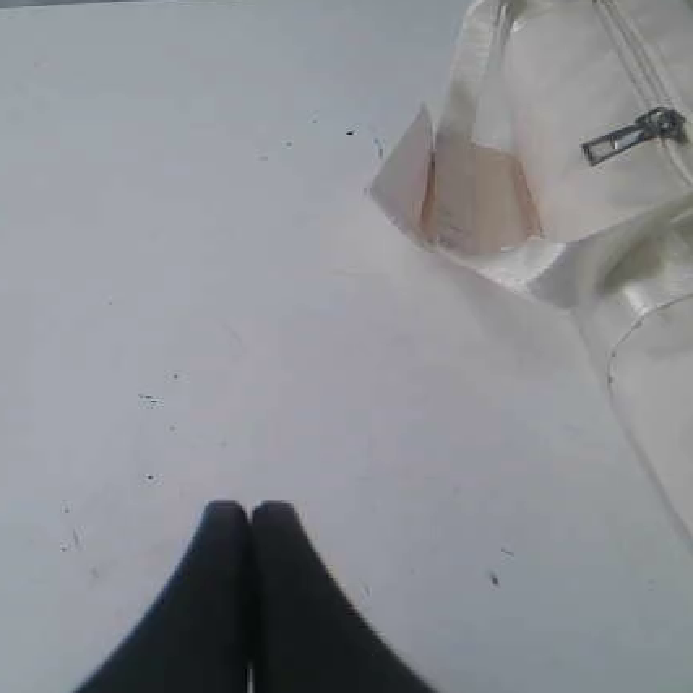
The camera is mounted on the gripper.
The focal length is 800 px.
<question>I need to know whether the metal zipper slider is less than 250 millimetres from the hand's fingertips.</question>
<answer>Nope</answer>
